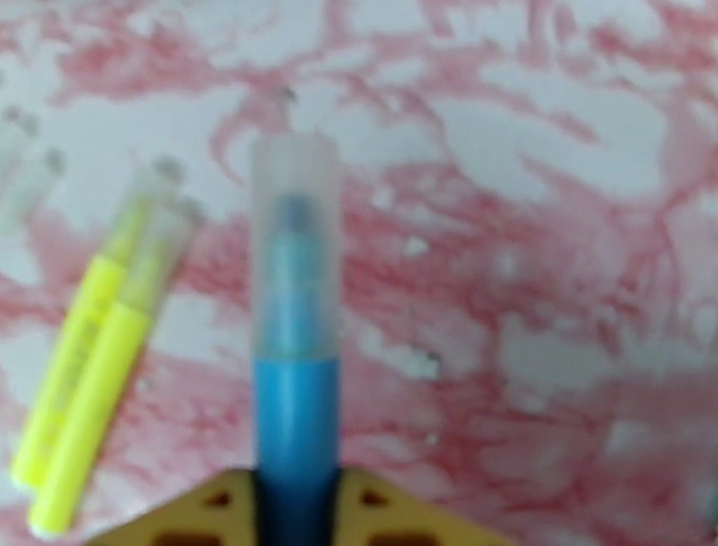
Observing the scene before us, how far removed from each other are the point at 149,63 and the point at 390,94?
0.346ft

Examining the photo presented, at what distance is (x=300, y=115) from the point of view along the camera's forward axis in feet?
0.613

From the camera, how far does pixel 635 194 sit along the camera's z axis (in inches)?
6.39

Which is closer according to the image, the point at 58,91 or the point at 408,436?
the point at 408,436

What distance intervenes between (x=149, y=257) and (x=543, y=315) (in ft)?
0.428

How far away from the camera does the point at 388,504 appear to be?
0.258 feet

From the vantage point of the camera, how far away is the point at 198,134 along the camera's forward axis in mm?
192

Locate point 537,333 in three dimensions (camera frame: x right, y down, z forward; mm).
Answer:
(55, 19, 159)

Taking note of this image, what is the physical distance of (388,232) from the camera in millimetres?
173

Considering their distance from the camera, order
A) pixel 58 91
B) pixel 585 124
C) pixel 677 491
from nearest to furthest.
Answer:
pixel 677 491
pixel 585 124
pixel 58 91

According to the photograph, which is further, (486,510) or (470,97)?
(470,97)

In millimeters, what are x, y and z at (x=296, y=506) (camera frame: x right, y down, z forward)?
(-9, 38, 82)

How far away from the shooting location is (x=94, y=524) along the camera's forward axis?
0.540ft

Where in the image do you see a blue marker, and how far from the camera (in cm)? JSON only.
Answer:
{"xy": [297, 411], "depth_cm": 8.2}

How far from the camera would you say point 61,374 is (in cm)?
16.5

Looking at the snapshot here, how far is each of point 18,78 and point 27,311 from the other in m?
0.125

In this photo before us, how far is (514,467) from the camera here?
0.151m

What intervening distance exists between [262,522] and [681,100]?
192mm
